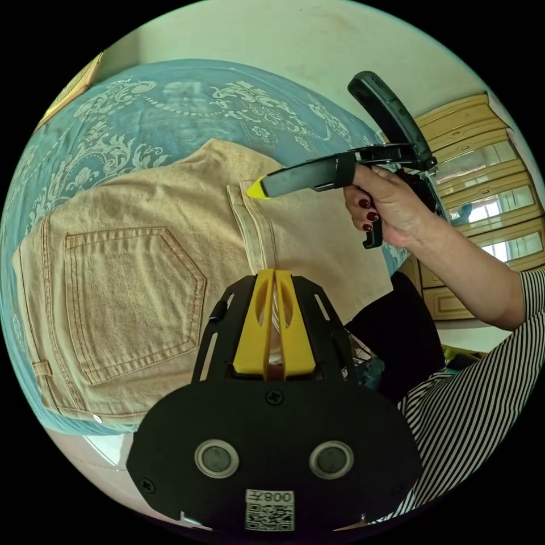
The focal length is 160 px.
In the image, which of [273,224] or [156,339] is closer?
[156,339]

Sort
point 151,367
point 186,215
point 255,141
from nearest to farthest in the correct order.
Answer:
1. point 151,367
2. point 186,215
3. point 255,141

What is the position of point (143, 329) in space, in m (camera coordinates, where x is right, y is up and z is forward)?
(-0.203, -0.079, 0.184)

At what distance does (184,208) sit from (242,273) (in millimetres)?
162

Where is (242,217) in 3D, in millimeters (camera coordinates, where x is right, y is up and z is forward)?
(-66, 116, 288)

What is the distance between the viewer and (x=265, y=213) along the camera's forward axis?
318 millimetres

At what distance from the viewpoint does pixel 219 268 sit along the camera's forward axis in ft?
0.889

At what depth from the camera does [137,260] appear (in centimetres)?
19.5

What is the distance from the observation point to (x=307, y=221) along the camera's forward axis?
1.208ft

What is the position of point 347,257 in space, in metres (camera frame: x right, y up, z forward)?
(0.196, 0.057, 0.409)

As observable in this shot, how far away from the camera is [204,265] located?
10.06 inches

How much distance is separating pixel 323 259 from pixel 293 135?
47.0 cm

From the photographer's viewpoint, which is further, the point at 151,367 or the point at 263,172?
the point at 263,172

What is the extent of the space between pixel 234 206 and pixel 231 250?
0.088 m

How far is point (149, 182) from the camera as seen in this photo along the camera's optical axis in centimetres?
20.4

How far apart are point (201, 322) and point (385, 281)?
538 millimetres

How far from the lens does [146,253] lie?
0.204 meters

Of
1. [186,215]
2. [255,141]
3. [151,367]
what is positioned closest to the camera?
[151,367]

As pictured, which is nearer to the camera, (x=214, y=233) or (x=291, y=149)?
(x=214, y=233)

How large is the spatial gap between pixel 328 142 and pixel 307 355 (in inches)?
32.89

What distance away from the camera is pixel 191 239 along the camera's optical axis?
0.811 feet

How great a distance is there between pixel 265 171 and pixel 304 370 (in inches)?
15.86

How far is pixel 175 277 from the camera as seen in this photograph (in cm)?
22.5
